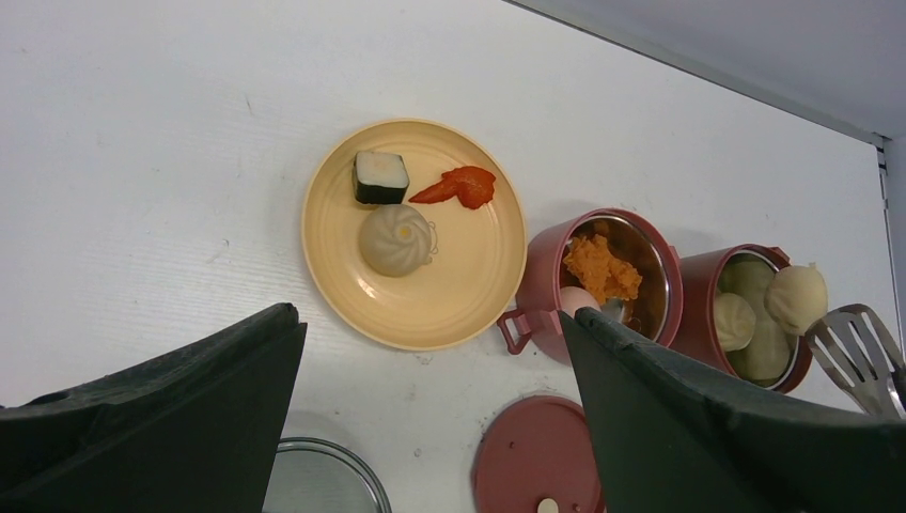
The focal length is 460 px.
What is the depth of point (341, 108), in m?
0.410
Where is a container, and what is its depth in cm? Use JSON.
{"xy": [652, 314], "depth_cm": 45.1}
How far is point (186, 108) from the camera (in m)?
0.362
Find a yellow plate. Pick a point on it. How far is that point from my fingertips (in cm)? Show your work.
Where the fingertips would meet: pixel (434, 314), depth ~ 14.9 cm
Yellow plate: pixel (423, 310), depth ~ 40.3 cm
Forward = object depth - fingertip depth = 40.3 - 14.9 = 25.4 cm
Right of the fingertips ~ -1.8 cm
Down from the fingertips ~ 2.5 cm
Total distance = sqrt(forward**2 + right**2 + down**2) = sqrt(25.4**2 + (-1.8)**2 + 2.5**2) = 25.6 cm
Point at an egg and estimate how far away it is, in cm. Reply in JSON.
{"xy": [580, 294], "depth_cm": 42.2}
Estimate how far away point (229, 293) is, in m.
0.352
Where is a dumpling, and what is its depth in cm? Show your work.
Pixel: (394, 234)
Edge pixels: (359, 240), (431, 240)
Span in the image = 431 - 359 = 72 px
Actual span ~ 5.8 cm
Depth = focal length * actual span / span in the image = 460 * 5.8 / 72 = 37.1 cm
